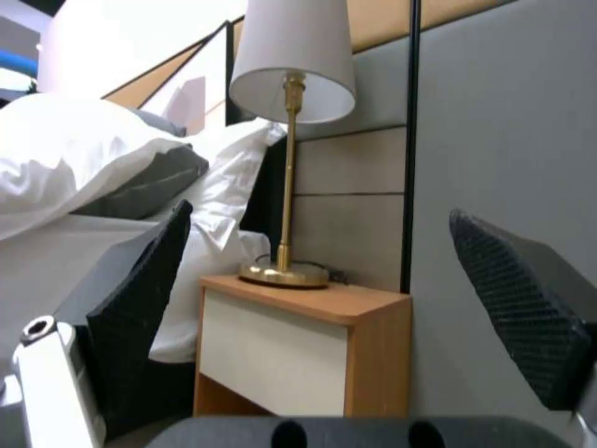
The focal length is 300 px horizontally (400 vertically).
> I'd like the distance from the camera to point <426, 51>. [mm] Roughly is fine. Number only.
710
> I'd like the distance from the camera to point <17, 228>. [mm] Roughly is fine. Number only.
453
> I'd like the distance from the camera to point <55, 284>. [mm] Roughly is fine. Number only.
505
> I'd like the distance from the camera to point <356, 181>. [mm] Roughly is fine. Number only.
799
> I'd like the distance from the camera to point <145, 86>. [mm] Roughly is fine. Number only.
1574
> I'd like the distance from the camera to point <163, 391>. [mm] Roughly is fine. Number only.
676
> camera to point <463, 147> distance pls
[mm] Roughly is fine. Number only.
648
